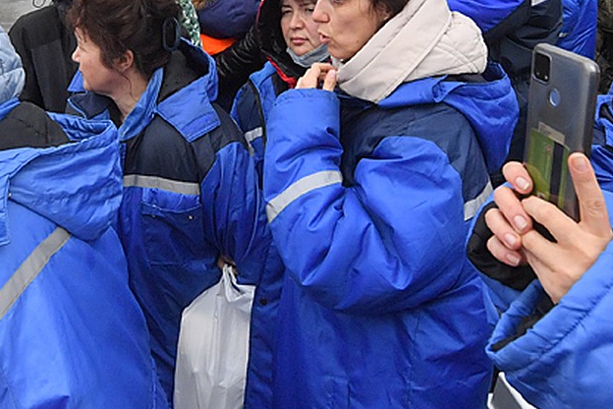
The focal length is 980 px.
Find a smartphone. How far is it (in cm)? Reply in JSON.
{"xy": [559, 121], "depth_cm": 97.2}
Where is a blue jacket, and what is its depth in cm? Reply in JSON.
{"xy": [374, 323], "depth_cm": 152.2}
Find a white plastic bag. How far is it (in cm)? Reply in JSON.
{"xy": [213, 358], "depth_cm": 194.3}
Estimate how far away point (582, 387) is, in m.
0.903
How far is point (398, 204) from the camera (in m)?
1.416
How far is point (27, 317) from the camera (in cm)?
131.7
